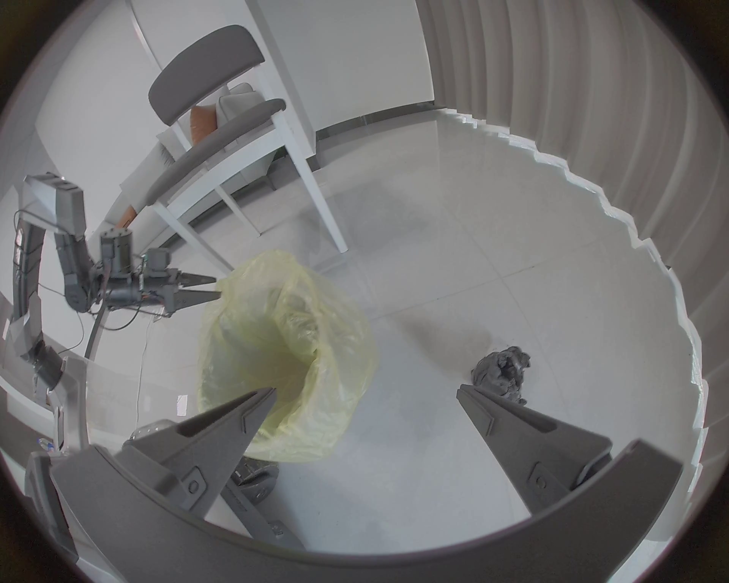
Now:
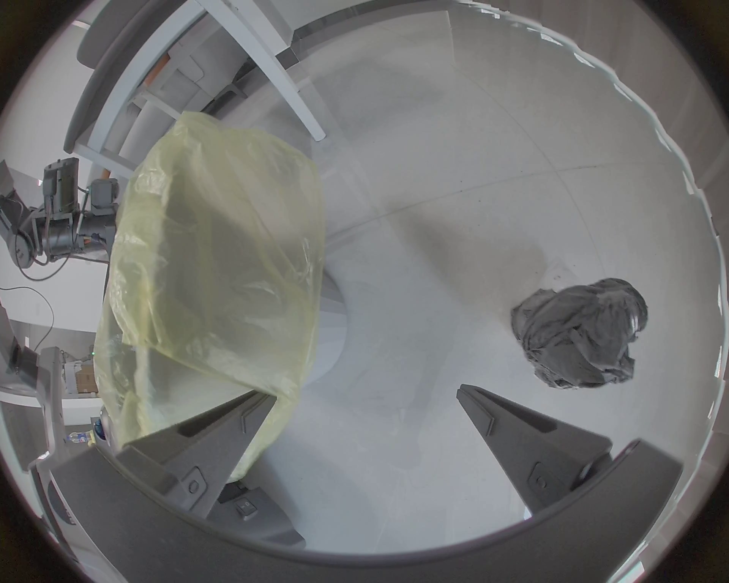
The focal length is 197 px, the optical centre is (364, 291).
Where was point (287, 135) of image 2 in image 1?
[315, 241]
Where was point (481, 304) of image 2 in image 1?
[451, 369]
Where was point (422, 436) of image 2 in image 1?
[420, 460]
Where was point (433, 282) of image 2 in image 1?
[420, 356]
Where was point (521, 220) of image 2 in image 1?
[475, 314]
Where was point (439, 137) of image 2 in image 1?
[424, 260]
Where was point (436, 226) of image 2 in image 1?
[421, 322]
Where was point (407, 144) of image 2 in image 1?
[403, 264]
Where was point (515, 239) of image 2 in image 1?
[471, 327]
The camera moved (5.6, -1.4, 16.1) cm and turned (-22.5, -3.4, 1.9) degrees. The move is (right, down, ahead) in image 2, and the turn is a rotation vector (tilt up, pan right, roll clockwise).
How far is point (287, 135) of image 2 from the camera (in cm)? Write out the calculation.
Same point in image 1: (315, 241)
Lens distortion: too large to triangulate
Depth ≈ 41.4 cm
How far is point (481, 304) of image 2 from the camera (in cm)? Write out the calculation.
Same point in image 1: (451, 369)
Lens distortion: too large to triangulate
Depth ≈ 22.4 cm
